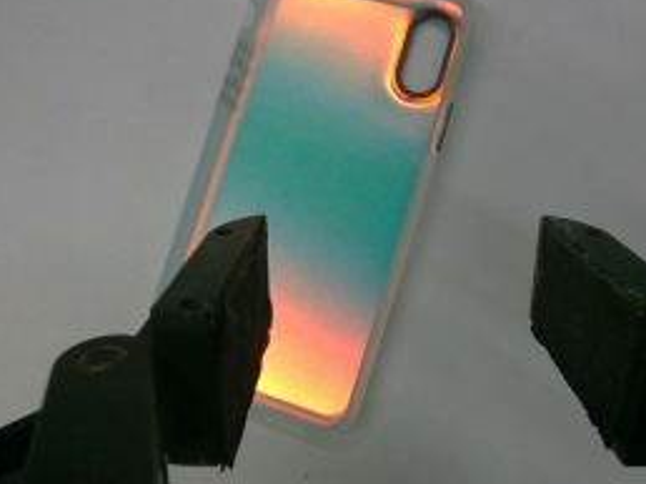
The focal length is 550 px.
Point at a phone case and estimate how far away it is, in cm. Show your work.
Position in the image: (341, 186)
Opposite edges: (202, 157), (417, 223)
Span in pixels = √((417 - 202)² + (223 - 157)²) = 225 px
Real span ≈ 7.7 cm
Depth = focal length × real span / span in pixels = 550 × 7.7 / 225 = 18.8 cm
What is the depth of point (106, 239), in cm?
19.1
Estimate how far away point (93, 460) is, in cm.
4.9
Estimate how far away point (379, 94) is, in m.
0.181
